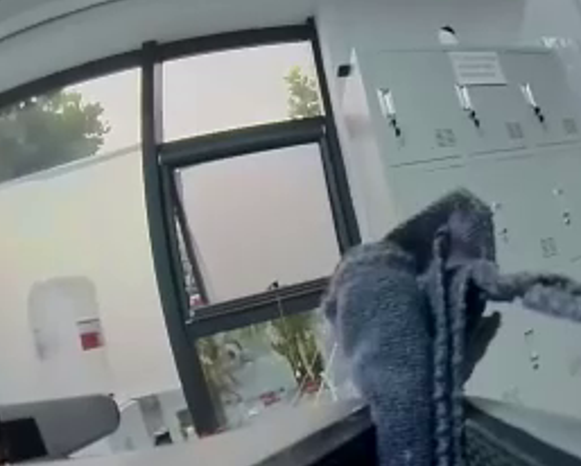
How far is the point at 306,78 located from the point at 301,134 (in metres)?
0.396

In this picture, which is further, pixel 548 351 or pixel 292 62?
pixel 292 62

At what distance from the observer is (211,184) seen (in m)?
1.913

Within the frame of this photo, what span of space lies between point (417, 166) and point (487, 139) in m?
0.294

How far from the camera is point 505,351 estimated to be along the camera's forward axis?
92.0 centimetres

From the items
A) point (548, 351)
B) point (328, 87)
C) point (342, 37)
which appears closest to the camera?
point (548, 351)

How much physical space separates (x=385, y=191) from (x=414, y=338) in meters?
1.003

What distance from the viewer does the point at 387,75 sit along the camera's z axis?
1.067 metres

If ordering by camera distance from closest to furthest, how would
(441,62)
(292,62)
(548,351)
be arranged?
(548,351), (441,62), (292,62)

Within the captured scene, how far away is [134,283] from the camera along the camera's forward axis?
1832 millimetres

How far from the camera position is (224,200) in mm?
1911

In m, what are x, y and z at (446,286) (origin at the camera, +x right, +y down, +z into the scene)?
(0.041, 0.015, 0.086)

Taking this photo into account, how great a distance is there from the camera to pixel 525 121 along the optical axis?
102.2 cm

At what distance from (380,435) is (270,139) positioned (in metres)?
1.806

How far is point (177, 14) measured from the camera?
5.805 feet

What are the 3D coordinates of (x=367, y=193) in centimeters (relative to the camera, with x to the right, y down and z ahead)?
(29.1, -15.5, 130.8)

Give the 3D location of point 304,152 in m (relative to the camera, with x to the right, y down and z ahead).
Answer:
(0.063, -0.439, 1.898)

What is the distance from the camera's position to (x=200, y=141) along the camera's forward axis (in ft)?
5.964

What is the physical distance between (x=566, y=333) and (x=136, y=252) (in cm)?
199.5

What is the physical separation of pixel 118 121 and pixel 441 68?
5.773 ft

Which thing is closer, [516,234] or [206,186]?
[516,234]

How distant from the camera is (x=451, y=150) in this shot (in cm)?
102.0
